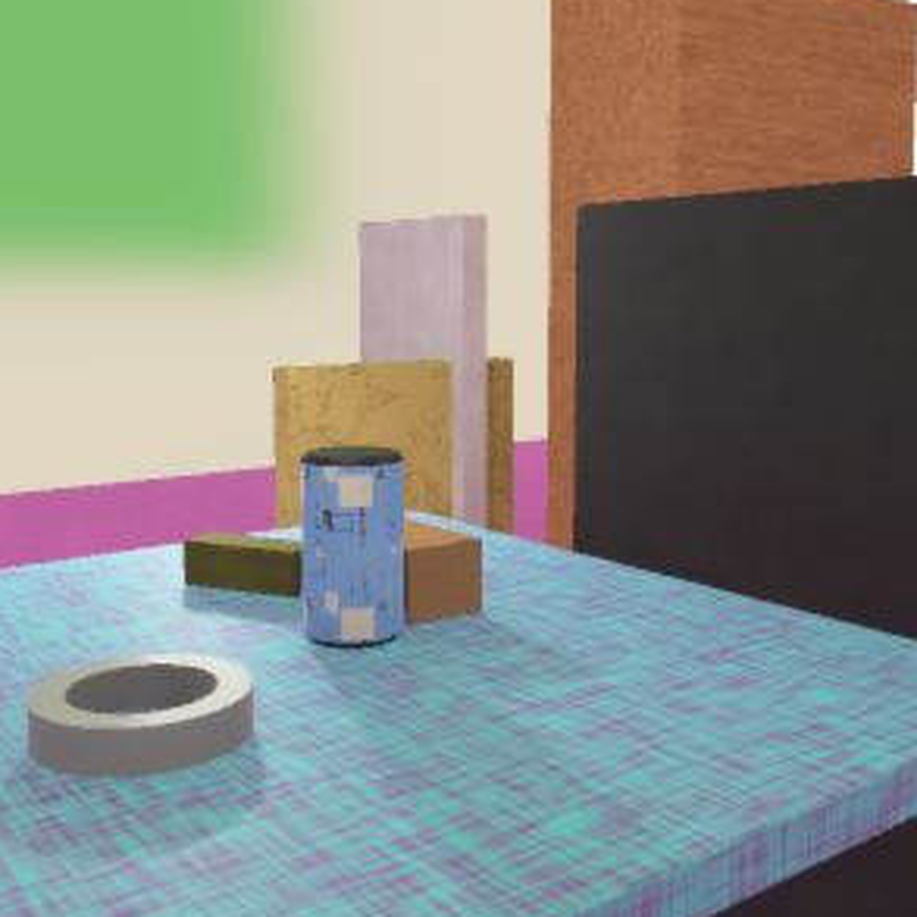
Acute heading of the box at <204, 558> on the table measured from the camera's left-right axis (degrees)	25
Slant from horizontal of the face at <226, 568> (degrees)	90
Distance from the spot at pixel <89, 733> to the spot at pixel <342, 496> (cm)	22.8
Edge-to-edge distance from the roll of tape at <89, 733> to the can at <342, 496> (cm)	10.3
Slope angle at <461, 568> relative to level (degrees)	90
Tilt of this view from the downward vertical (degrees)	82
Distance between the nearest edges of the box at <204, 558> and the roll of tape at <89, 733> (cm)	20.8
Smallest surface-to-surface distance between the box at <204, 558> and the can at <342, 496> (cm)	7.3
